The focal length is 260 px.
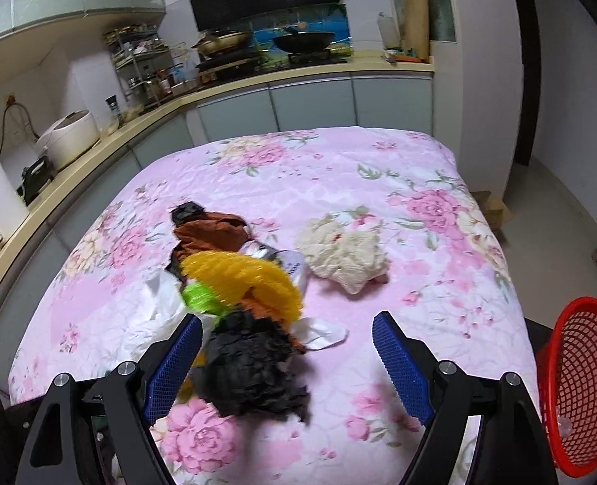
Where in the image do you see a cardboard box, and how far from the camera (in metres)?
(493, 203), 0.893 metres

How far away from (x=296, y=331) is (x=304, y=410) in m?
0.06

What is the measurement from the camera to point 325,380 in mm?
155

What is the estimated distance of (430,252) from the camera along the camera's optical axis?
0.697 ft

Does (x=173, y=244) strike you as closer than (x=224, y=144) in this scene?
Yes

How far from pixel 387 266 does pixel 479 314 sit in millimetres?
89

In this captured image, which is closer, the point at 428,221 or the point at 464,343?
the point at 464,343

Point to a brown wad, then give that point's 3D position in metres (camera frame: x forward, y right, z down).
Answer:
[211,232], at (0.239, -0.084, -0.010)

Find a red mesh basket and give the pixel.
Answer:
(580,389)

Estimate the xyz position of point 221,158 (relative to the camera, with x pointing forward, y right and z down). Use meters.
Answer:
(0.450, -0.144, -0.161)

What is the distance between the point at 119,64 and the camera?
868 mm

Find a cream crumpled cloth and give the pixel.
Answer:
[344, 252]

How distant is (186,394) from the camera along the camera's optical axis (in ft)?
0.51

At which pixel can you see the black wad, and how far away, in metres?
[252,368], 0.125 metres

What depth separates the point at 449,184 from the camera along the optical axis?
28.5 centimetres

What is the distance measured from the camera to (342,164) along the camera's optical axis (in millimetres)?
356

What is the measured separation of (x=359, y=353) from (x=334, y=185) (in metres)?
0.21

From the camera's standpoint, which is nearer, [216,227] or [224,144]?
[216,227]

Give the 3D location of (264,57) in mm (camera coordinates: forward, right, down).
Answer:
(1278, -200, -1162)

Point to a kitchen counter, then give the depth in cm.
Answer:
[89, 160], 52.1 cm

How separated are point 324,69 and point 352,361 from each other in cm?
110.7

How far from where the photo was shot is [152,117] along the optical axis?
2.623 ft

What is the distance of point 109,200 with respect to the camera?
24.68 inches
